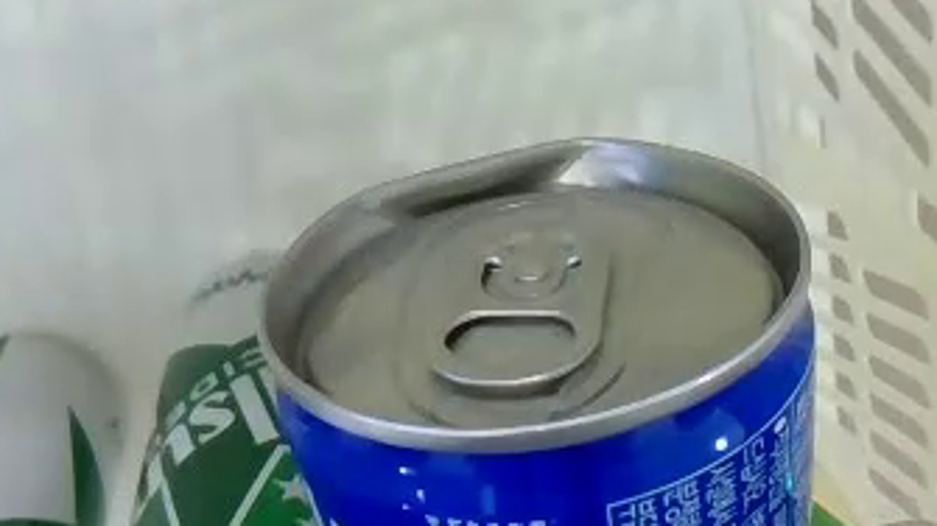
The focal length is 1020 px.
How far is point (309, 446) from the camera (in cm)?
9.3
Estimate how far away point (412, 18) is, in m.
0.23
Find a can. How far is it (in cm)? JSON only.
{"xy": [544, 351], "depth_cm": 9.1}
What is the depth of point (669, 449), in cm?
8.5
